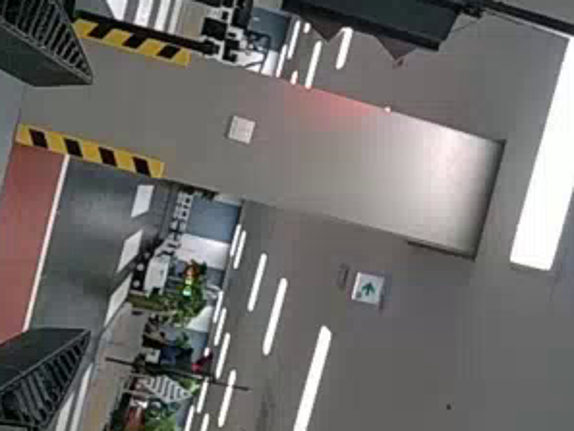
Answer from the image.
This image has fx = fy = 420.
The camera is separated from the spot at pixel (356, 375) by 3.47 m.
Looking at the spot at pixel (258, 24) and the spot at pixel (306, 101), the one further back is the spot at pixel (258, 24).
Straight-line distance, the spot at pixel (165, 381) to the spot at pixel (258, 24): 6.28 m.
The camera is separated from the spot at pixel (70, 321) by 3.73 m.
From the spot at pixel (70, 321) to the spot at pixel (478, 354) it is 3.34 m.
